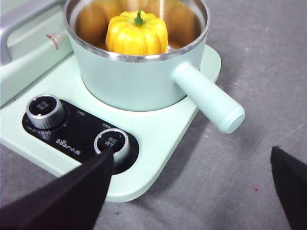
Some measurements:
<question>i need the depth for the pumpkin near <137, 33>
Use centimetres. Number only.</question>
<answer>32.2</answer>
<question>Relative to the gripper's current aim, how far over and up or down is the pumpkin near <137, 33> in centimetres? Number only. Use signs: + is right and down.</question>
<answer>-6.7, -2.4</answer>
